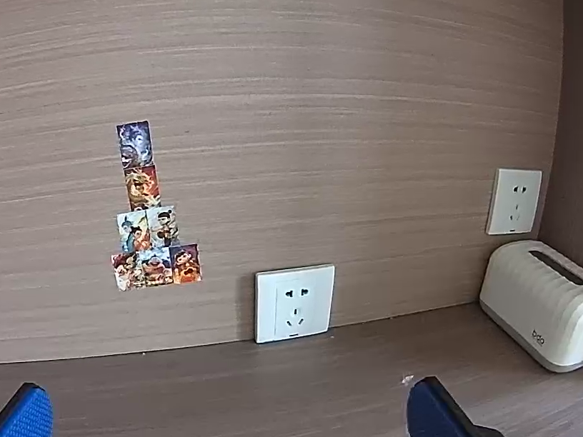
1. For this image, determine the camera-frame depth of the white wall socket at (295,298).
45.4 centimetres.
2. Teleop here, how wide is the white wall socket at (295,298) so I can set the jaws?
8.3 centimetres.
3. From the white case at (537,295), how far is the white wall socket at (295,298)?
27.8 centimetres.
